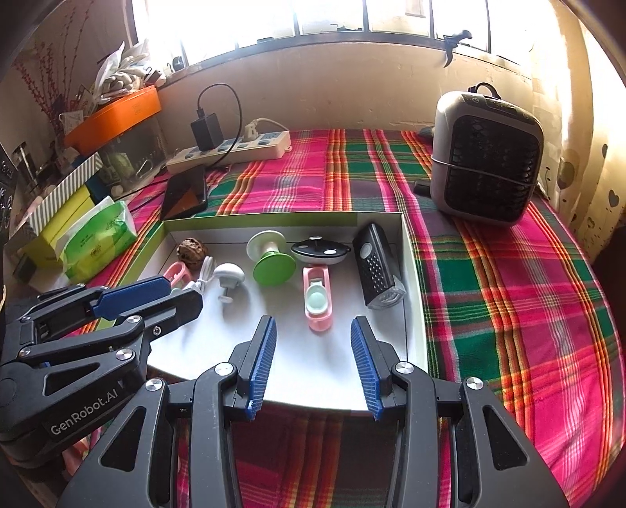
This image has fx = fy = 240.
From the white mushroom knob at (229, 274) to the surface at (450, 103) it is 23.7 cm.
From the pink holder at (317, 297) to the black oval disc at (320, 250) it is 4.2 cm.
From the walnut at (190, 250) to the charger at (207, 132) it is 29.2 cm.
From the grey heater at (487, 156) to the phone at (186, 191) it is 38.2 cm.
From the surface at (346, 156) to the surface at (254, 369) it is 34.3 cm.
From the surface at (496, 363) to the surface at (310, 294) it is 14.6 cm.
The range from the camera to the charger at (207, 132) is 36.4 cm.
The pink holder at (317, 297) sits 15.5 cm from the camera.
